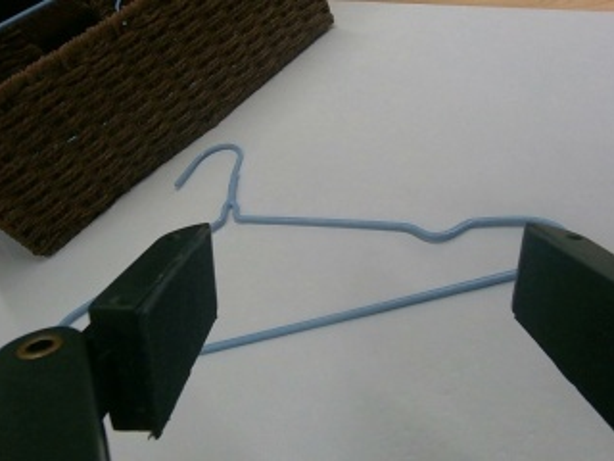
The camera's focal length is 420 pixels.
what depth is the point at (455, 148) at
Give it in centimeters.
That's 27.9 centimeters.
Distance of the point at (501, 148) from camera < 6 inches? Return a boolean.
false
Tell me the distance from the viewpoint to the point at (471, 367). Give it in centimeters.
Depth: 18.9 centimeters.
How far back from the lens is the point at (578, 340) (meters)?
Depth: 0.077 meters.
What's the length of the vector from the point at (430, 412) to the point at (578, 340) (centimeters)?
My estimate is 12.1 centimeters.
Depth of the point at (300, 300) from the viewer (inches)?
Close to 9.6 inches.
